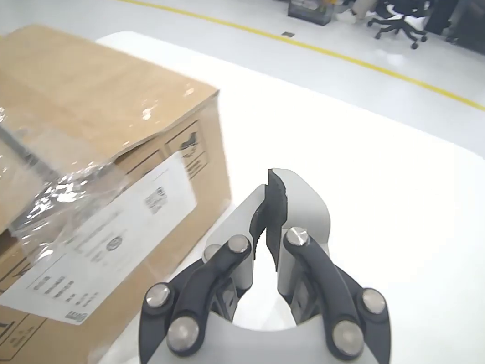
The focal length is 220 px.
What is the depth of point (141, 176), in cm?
14.8
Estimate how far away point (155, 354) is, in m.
0.054
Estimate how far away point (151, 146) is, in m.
0.145
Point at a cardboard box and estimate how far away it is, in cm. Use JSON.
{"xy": [80, 104], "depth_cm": 15.2}
